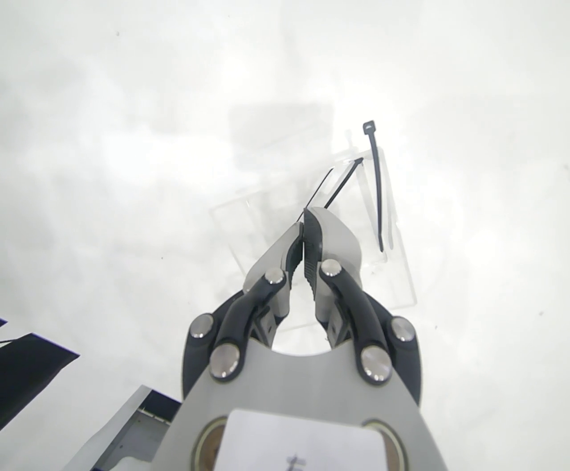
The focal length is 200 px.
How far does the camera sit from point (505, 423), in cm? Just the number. 20.1
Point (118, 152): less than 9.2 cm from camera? nope
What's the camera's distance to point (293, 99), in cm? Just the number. 12.1
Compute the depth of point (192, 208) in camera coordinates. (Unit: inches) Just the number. 6.0
